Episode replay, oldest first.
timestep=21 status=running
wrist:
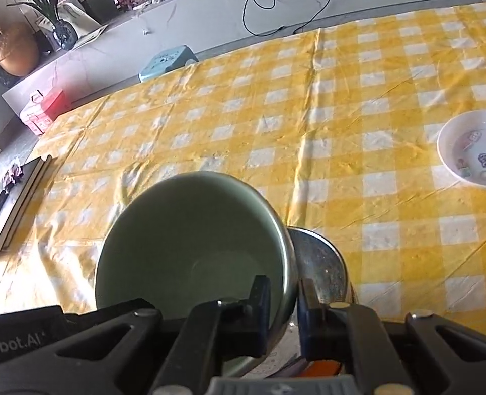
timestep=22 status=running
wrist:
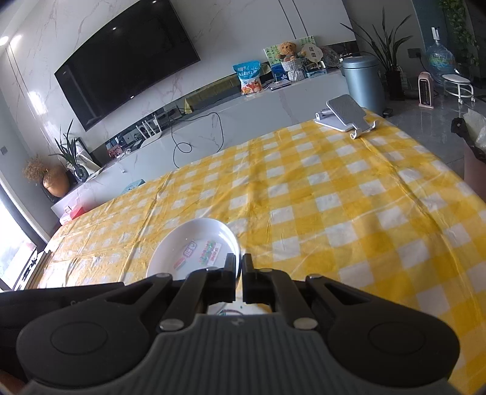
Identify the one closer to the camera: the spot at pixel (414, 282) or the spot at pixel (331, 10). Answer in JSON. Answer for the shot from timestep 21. {"value": "spot at pixel (414, 282)"}
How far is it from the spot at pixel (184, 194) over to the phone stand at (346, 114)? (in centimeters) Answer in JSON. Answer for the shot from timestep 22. {"value_cm": 35.9}
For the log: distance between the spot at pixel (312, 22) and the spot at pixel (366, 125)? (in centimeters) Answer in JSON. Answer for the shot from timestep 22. {"value_cm": 148.8}
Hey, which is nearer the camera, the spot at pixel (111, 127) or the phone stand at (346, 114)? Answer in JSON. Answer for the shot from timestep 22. {"value": "phone stand at (346, 114)"}
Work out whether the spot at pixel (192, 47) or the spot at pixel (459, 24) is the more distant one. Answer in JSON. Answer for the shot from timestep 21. {"value": "spot at pixel (192, 47)"}
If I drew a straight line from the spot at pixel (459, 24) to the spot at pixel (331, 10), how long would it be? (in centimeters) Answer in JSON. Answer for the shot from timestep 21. {"value_cm": 115.0}
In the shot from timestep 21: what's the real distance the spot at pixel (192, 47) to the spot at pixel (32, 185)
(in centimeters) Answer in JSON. {"value_cm": 128.8}
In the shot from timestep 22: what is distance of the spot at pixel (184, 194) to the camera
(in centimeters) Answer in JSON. {"value_cm": 45.6}
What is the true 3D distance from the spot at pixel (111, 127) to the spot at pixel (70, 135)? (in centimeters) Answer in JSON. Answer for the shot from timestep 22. {"value_cm": 51.8}
